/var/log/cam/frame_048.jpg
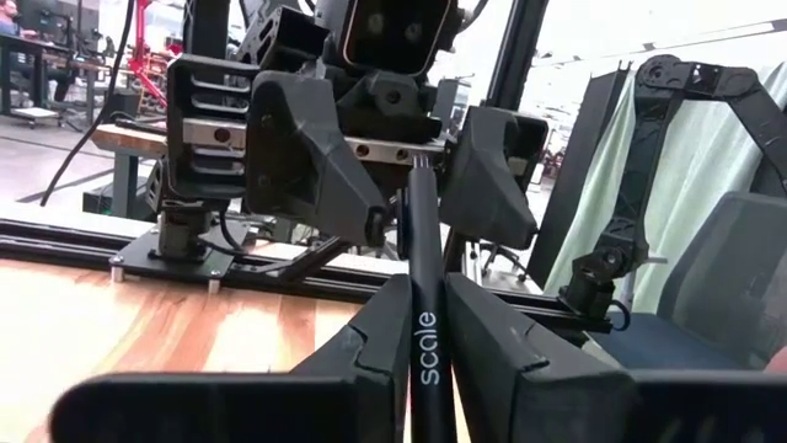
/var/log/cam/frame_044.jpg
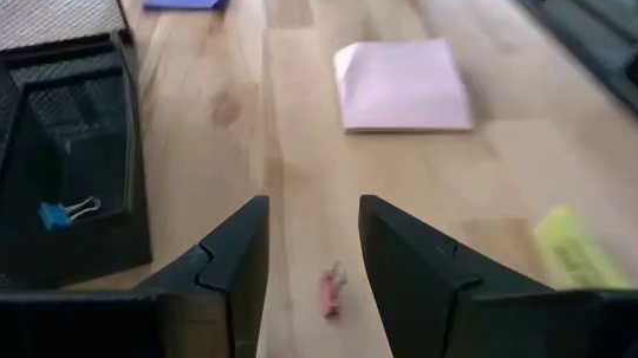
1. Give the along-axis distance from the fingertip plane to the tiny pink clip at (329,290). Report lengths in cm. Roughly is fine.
4
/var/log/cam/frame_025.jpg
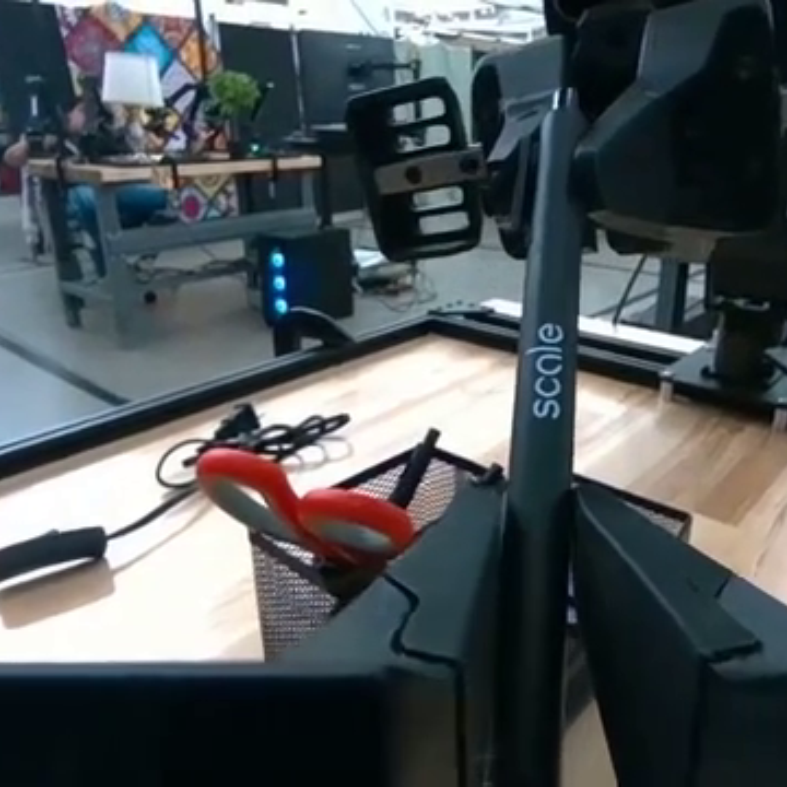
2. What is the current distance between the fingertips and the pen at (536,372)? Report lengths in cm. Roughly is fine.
2
